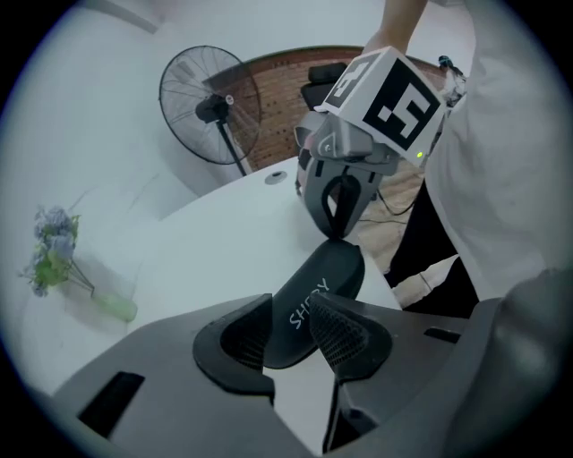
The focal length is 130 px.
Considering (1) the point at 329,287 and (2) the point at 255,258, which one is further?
(2) the point at 255,258

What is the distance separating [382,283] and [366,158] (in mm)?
151

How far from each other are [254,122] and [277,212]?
3.351 feet

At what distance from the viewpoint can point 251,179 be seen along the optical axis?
0.394 metres

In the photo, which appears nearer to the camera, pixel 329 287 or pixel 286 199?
pixel 329 287

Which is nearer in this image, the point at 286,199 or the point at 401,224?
the point at 286,199

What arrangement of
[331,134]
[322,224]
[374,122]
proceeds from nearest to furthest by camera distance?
[374,122] < [331,134] < [322,224]

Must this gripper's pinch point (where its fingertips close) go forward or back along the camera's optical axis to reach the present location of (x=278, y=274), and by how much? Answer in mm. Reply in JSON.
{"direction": "forward", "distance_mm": 89}

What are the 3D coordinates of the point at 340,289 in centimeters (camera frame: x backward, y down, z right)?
(-11.3, 5.6, 4.6)

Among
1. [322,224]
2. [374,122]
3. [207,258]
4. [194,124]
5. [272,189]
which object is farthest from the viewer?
[194,124]

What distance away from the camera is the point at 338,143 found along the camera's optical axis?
90mm

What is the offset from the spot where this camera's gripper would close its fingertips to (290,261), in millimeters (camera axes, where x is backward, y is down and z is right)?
(-97, -1, -7)

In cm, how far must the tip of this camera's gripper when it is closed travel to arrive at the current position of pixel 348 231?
10.1

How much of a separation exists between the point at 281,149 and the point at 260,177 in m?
1.515

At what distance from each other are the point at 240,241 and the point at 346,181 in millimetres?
213

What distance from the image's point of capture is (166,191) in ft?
1.654

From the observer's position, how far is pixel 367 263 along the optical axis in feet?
0.560

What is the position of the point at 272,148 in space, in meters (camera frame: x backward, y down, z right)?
(-1.591, -1.022, -0.227)

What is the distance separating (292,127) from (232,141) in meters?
0.966

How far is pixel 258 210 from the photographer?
298mm

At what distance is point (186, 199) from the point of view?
0.636 metres

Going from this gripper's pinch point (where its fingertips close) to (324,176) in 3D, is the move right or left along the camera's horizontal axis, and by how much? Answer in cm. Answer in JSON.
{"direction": "right", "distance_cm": 2.5}

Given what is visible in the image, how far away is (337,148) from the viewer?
0.306 ft

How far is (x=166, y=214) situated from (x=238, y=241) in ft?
1.664

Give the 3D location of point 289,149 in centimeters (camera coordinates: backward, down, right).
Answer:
(-164.0, -103.6, -0.8)

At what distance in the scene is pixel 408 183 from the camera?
1133mm

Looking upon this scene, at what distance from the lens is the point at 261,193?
333 millimetres
